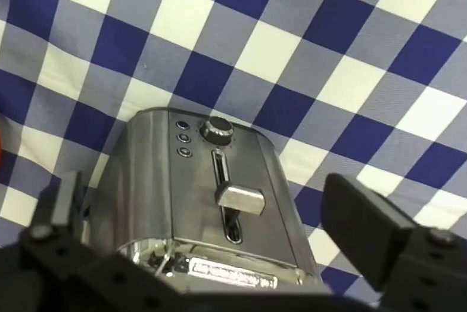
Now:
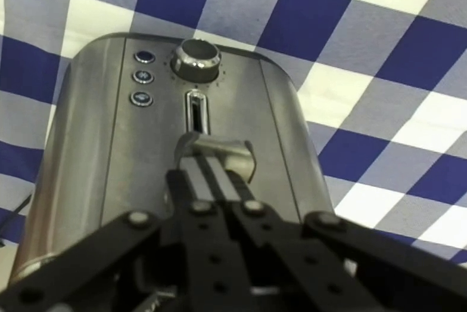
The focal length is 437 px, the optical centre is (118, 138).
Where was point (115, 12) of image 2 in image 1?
[160, 92]
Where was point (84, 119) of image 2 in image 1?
[148, 162]
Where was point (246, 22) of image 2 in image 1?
[246, 108]
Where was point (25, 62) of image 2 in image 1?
[88, 121]
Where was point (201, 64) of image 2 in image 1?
[221, 133]
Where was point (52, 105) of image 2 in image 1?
[102, 153]
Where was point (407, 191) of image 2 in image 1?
hidden
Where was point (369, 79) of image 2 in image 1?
[326, 152]
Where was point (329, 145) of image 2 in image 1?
[299, 196]
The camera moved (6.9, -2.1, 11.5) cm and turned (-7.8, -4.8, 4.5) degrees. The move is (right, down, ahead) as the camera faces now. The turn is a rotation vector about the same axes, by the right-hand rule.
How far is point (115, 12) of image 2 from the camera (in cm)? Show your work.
Match in image 1: (160, 92)
Lens distortion: small
Corrected for the turn = (160, 92) rotated by (7.8, 4.8, -4.5) degrees = (193, 25)
Disparity in x = 193 - 115 = 78 px
Pixels from centre = 193 - 118 = 75 px
Depth = (focal length · move right - pixels from centre · move ahead) / disparity = (437 · 6.9 - 75 · 11.5) / 78 = (3015.3 - 862.5) / 78 = 2152.8 / 78 = 27.6 cm
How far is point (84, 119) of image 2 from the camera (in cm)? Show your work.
Match in image 1: (148, 162)
Lens distortion: small
Corrected for the turn = (148, 162) rotated by (7.8, 4.8, -4.5) degrees = (185, 98)
Disparity in x = 185 - 84 = 101 px
Pixels from centre = 185 - 118 = 67 px
Depth = (focal length · move right - pixels from centre · move ahead) / disparity = (437 · 6.9 - 67 · 11.5) / 101 = (3015.3 - 770.5) / 101 = 2244.8 / 101 = 22.2 cm
